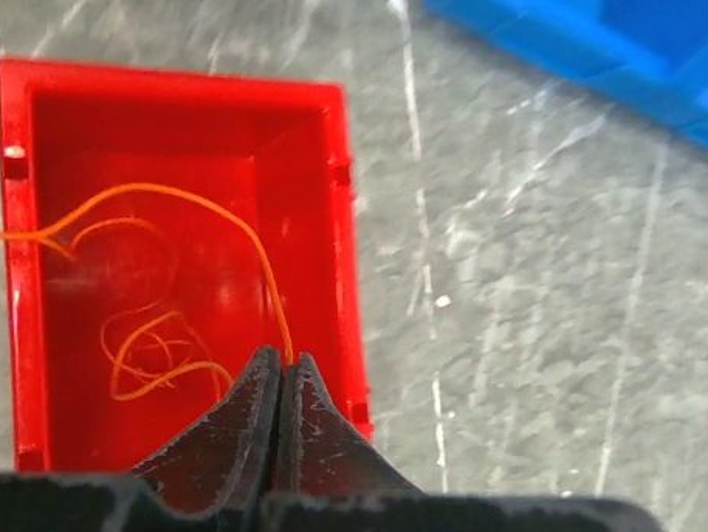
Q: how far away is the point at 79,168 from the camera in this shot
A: 27.6 cm, roughly.
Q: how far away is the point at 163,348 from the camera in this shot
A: 28.8 cm, roughly.
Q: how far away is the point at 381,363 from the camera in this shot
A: 34.3 cm, roughly.
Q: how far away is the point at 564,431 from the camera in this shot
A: 39.9 cm, roughly.
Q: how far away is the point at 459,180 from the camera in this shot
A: 37.5 cm, roughly.
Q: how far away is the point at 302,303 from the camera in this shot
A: 27.6 cm, roughly.
